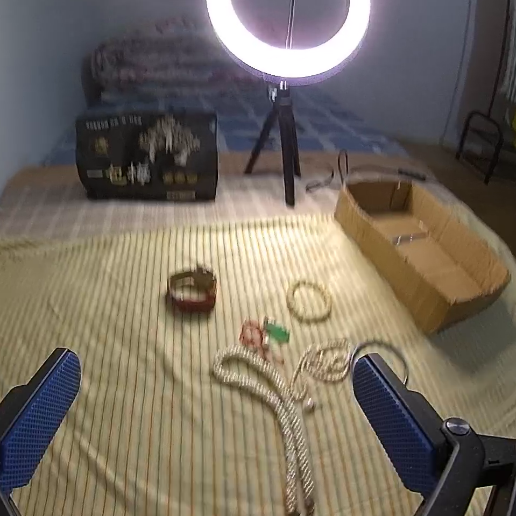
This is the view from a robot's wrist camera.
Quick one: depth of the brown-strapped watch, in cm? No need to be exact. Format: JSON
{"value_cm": 40}
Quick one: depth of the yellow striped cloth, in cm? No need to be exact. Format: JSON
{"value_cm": 23}
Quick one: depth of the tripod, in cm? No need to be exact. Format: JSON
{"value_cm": 48}
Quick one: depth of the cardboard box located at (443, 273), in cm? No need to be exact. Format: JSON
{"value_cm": 40}
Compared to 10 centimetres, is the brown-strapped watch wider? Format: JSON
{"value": false}
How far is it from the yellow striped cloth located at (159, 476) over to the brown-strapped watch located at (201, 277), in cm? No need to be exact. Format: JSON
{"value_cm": 23}
